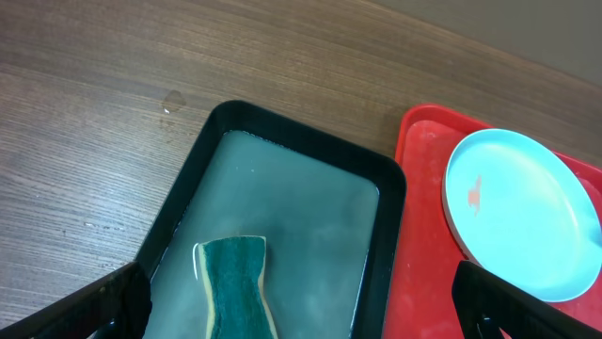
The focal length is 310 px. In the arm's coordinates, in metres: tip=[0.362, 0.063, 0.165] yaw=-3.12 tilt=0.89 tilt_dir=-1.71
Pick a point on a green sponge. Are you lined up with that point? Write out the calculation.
Green sponge: pixel (235, 282)
Spot straight below the gripper: (260, 294)
Gap right in the picture: about -0.020 m
Gap up in the picture: about 0.008 m
Picture right, in the arm's axes = (cos(yaw), sin(yaw)) = (cos(-3.12), sin(-3.12)) = (-1.000, -0.022)
Picture up, in the arm's axes = (-sin(yaw), cos(yaw)) = (0.022, -1.000)
Move = gap right * picture right + gap up * picture up = -0.020 * (-1.000, -0.022) + 0.008 * (0.022, -1.000) = (0.020, -0.008) m
Goal = tip + move = (0.362, 0.063) + (0.020, -0.008) = (0.382, 0.055) m
Length of the move = sqrt(0.020^2 + (-0.008)^2) = 0.022 m
Lined up (within 0.02 m)? 0.022 >= 0.02, so no
